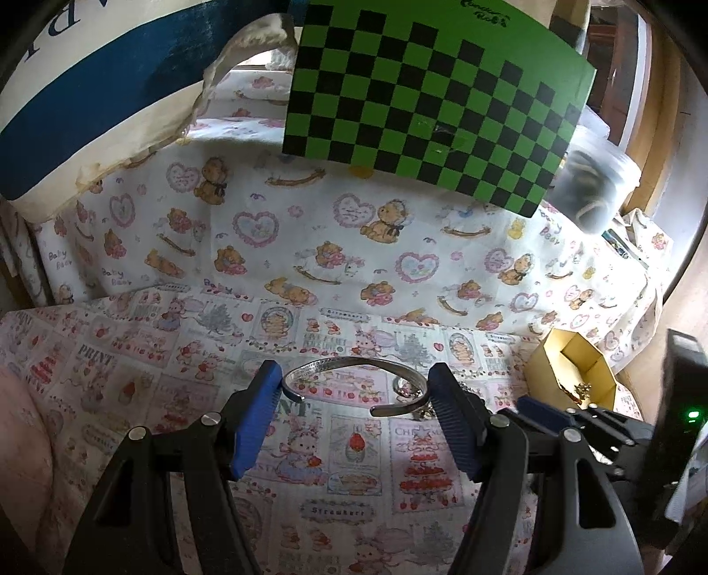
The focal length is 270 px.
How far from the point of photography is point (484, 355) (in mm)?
245

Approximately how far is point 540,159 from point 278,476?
0.254m

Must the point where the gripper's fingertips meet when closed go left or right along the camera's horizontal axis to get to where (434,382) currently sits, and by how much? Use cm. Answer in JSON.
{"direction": "right", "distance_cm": 3.5}

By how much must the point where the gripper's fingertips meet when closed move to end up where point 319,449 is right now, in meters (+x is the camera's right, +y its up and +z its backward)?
(-0.020, -0.063, -0.021)

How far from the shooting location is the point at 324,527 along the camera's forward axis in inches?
4.48

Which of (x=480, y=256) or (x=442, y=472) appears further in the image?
(x=480, y=256)

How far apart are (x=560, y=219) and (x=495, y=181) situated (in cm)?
11.3

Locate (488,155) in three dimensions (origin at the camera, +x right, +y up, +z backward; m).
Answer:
(0.080, 0.083, -0.130)

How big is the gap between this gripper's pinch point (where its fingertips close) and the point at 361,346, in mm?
94

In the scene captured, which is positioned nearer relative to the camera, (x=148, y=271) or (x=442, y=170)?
(x=442, y=170)

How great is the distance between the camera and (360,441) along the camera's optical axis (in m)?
0.163

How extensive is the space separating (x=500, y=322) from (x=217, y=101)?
0.382 metres

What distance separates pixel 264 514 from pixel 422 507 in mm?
99

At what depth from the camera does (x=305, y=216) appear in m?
0.186

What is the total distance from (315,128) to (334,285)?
133 mm

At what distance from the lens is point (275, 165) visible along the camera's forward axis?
6.25 inches

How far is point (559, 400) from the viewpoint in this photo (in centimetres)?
18.1

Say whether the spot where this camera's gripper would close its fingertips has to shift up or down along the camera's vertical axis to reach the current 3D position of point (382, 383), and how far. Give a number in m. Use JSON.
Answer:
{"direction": "down", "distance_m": 0.033}

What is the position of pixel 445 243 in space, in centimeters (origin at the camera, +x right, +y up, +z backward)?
(7.3, 4.1, -20.2)

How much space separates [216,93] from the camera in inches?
7.75

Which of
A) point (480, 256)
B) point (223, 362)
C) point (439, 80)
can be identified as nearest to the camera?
point (439, 80)

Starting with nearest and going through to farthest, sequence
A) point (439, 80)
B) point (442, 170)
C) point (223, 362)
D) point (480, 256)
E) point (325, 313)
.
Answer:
point (439, 80) → point (442, 170) → point (223, 362) → point (480, 256) → point (325, 313)

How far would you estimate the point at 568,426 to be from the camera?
132 mm

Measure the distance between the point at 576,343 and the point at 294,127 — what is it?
36.4 centimetres

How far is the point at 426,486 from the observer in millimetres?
145

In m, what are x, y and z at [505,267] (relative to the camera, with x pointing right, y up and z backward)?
(0.136, 0.025, -0.212)
